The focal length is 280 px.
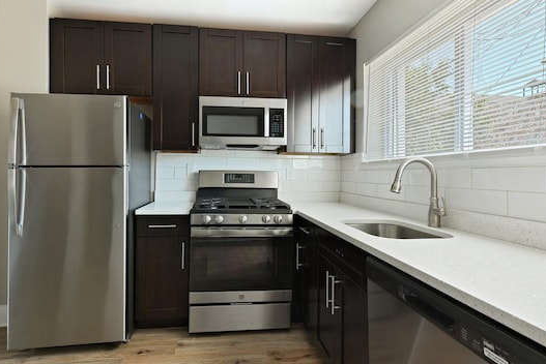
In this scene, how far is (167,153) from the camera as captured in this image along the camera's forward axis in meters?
2.65

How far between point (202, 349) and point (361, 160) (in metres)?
1.96

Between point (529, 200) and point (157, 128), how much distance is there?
7.79 ft

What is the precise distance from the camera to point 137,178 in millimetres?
2100

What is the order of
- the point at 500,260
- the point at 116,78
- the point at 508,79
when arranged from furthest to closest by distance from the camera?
the point at 116,78 → the point at 508,79 → the point at 500,260

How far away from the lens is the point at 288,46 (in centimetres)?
253

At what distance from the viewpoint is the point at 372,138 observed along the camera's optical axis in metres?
2.45

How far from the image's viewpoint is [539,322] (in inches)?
23.4

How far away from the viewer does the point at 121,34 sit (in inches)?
88.8

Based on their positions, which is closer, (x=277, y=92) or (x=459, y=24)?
(x=459, y=24)

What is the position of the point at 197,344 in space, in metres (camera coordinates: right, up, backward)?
(-0.55, -1.16, -1.99)

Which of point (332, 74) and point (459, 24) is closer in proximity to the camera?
point (459, 24)

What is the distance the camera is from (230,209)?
2144 mm

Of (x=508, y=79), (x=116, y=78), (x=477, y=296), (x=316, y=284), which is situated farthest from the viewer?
(x=116, y=78)

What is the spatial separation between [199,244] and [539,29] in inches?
83.2

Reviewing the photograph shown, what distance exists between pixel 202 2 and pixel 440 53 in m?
1.74

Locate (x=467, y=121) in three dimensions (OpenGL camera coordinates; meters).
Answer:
(0.99, 0.31, -1.52)

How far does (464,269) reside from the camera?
910 millimetres

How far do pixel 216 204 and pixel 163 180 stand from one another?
0.69 meters

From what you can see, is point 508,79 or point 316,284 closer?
point 508,79

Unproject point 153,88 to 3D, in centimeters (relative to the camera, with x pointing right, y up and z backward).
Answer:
(-102, 80, -233)

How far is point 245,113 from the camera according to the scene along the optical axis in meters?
2.42

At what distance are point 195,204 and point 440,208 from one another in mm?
1701
